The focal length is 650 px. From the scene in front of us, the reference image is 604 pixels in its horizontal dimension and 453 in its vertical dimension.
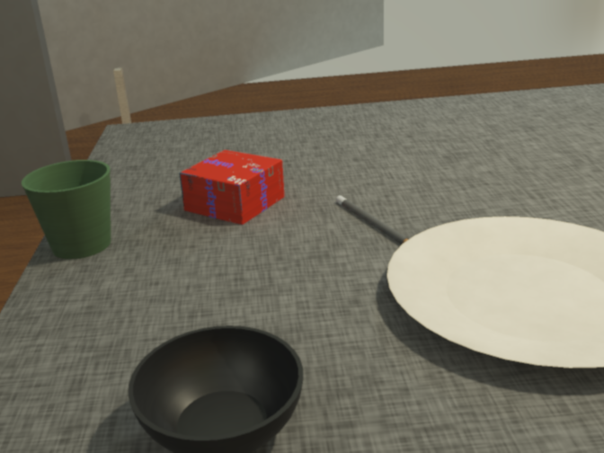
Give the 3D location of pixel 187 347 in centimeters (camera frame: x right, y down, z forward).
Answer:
(-8.0, 8.4, 44.5)

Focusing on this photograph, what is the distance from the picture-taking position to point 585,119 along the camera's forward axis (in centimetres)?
95.1

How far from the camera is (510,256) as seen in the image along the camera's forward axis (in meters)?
0.60

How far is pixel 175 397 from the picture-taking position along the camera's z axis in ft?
1.42

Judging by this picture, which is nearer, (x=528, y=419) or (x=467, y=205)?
(x=528, y=419)

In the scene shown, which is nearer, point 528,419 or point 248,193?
point 528,419

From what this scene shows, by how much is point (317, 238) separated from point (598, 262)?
0.25m

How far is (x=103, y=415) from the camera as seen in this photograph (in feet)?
1.42

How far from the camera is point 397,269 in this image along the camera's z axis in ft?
1.83

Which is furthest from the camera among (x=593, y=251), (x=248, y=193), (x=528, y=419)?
(x=248, y=193)

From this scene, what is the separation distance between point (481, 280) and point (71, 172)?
421 mm

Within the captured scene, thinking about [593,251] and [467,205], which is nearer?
[593,251]

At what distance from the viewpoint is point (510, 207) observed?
699 millimetres

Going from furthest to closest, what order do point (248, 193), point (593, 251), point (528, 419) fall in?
point (248, 193), point (593, 251), point (528, 419)

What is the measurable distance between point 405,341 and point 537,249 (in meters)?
0.18

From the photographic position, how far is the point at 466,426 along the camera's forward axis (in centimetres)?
41.4

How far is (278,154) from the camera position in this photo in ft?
2.90

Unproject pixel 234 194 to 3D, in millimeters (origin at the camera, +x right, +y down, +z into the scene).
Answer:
(-71, -34, 677)

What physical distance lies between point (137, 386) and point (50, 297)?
0.21m

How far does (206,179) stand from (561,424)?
1.378 ft

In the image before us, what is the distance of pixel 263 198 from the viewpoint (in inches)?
28.08

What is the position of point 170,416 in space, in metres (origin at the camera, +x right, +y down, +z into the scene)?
(-0.086, 0.124, 0.419)

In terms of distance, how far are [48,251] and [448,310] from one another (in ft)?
1.32
